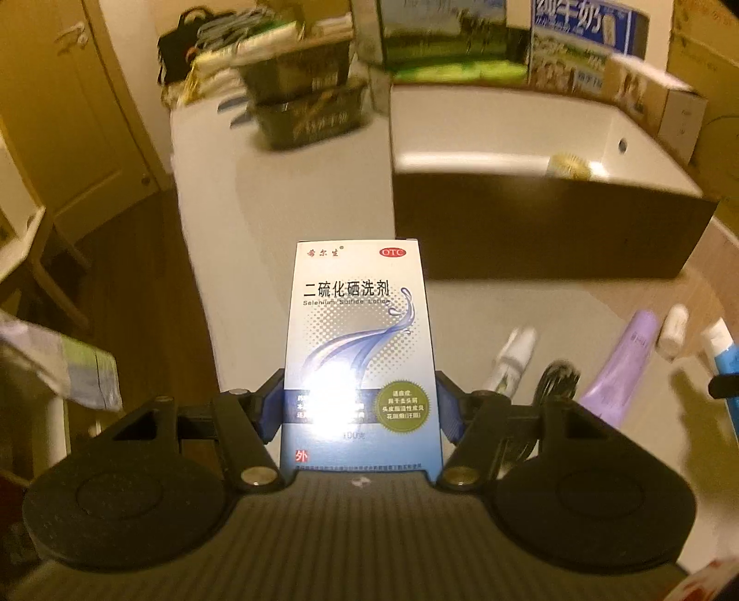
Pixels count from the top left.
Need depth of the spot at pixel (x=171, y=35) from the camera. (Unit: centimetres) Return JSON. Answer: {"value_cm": 93.6}
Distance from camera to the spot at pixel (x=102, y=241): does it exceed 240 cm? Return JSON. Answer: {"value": false}
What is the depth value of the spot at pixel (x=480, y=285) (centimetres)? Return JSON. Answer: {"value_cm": 30.6}
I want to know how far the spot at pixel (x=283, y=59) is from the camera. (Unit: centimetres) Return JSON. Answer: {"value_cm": 41.0}
